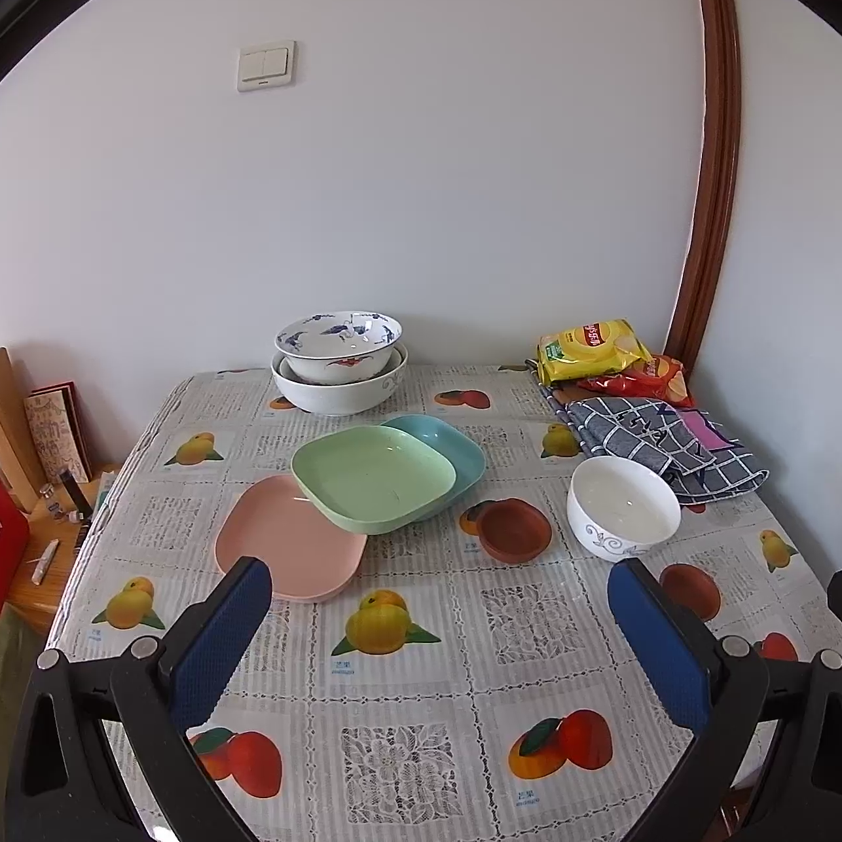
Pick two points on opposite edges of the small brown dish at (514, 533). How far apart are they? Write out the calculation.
True span ≈ 6.9 cm
Opposite edges: (487, 505), (537, 555)
Span in the image = √((537 − 487)² + (555 − 505)²) = 71 px
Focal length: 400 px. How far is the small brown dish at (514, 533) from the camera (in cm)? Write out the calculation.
Distance from the camera = focal length × true span / span in the image = 400 × 6.9 / 71 = 38.9 cm
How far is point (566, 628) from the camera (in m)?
0.316
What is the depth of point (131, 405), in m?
0.633
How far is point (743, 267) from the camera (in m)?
0.547
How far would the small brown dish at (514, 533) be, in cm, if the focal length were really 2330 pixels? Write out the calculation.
Distance from the camera = focal length × true span / span in the image = 2330 × 6.9 / 71 = 226.4 cm
